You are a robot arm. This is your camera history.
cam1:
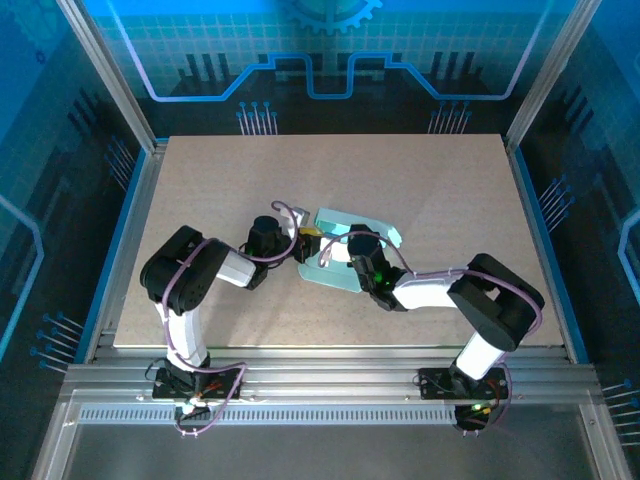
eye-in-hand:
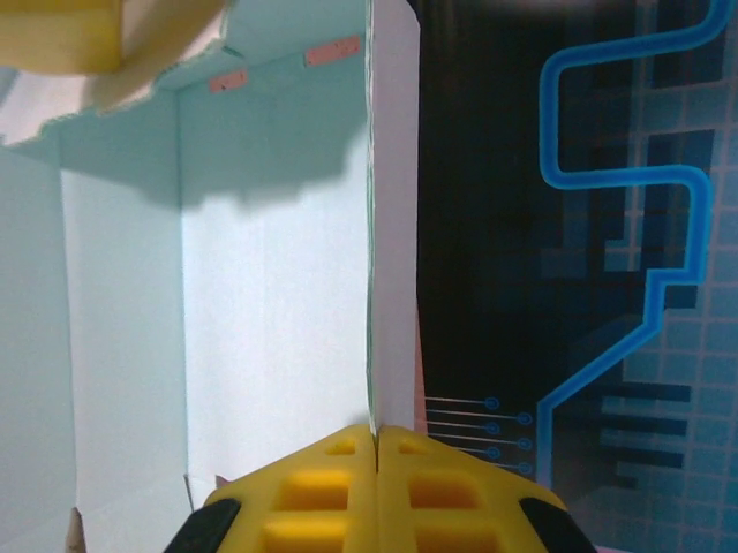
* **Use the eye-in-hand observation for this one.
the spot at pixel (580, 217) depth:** 18.3 inches
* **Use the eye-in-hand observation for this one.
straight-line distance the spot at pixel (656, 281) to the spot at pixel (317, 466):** 19.3 inches
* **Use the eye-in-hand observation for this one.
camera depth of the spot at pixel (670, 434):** 19.7 inches
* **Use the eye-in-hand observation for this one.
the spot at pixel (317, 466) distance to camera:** 2.9 inches
